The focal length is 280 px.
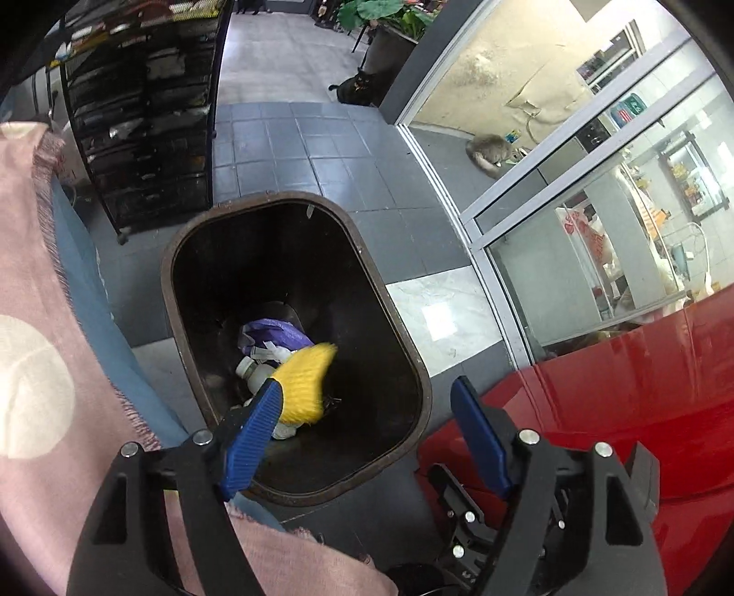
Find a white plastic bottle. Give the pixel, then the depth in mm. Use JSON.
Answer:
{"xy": [254, 371], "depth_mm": 443}

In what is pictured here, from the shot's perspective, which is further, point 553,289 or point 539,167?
point 553,289

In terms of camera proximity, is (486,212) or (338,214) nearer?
(338,214)

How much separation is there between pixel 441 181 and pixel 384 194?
374 millimetres

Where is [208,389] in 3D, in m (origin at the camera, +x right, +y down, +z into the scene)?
(-0.137, 0.070, 0.207)

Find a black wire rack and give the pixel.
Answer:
[142,114]

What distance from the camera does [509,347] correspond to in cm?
108.6

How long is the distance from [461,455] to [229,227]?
0.64 m

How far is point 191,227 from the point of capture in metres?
0.23

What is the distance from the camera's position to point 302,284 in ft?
1.47

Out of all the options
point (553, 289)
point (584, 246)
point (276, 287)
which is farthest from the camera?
point (553, 289)

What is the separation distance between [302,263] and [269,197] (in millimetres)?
131

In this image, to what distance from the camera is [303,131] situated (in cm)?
103.9

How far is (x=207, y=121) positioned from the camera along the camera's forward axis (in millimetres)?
432

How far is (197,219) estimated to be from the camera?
0.777ft

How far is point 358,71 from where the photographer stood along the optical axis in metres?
1.22

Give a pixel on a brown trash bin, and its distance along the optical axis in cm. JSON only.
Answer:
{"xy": [403, 349], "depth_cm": 28.3}

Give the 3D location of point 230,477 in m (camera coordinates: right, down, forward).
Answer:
(-0.038, 0.047, 0.061)

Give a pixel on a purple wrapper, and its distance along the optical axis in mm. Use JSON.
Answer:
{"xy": [275, 332], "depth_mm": 452}

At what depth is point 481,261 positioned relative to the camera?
111.4 centimetres

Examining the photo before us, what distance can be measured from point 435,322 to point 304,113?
1.12 meters

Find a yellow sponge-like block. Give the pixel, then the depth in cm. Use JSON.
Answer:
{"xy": [304, 385], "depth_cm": 38.6}
